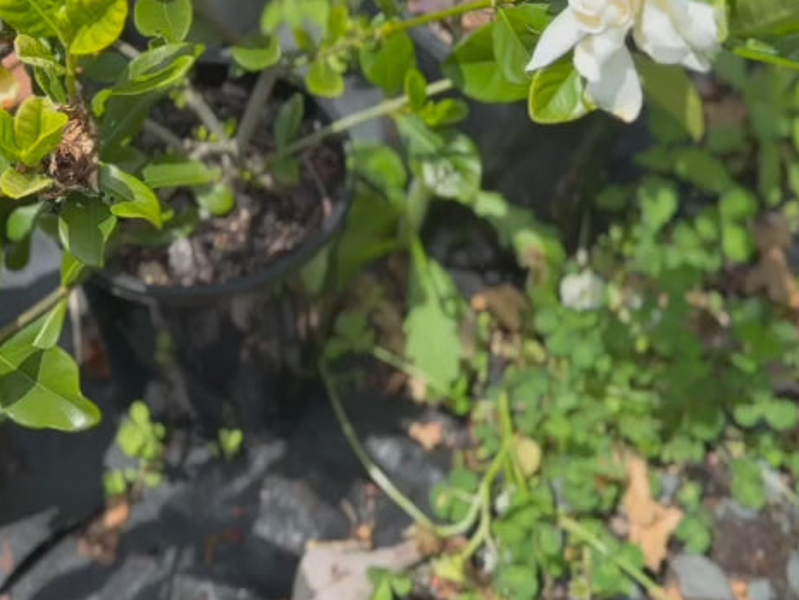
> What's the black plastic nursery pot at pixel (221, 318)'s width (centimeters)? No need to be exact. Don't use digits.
seventeen centimetres
